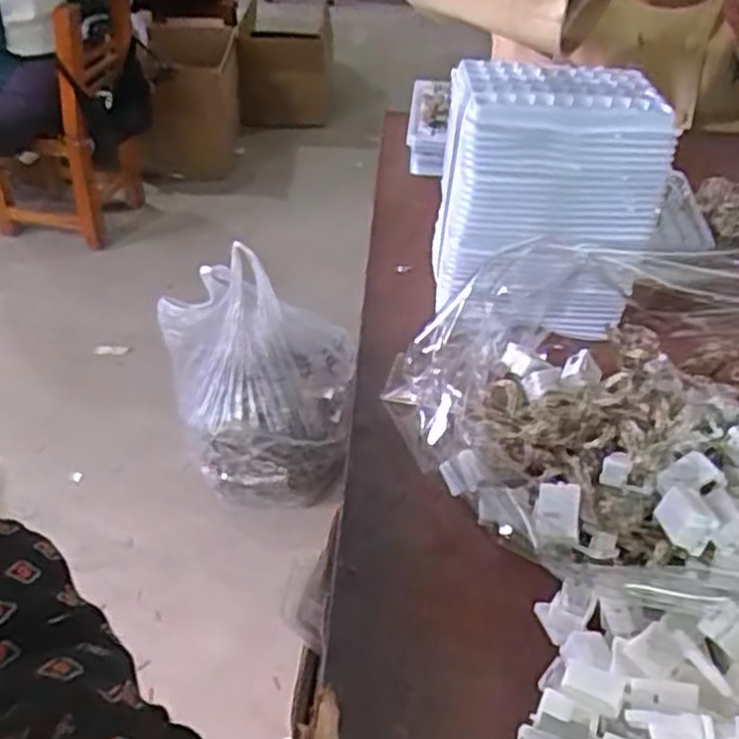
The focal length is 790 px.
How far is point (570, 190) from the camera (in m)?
0.491
